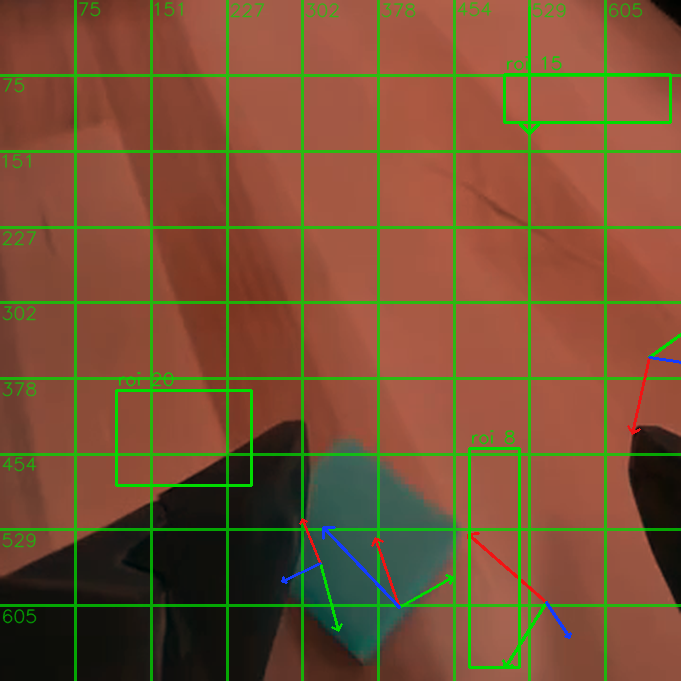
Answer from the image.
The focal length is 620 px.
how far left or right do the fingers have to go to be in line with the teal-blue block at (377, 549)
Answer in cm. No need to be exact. left 2
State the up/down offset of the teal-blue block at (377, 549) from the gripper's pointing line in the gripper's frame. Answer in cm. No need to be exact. down 3
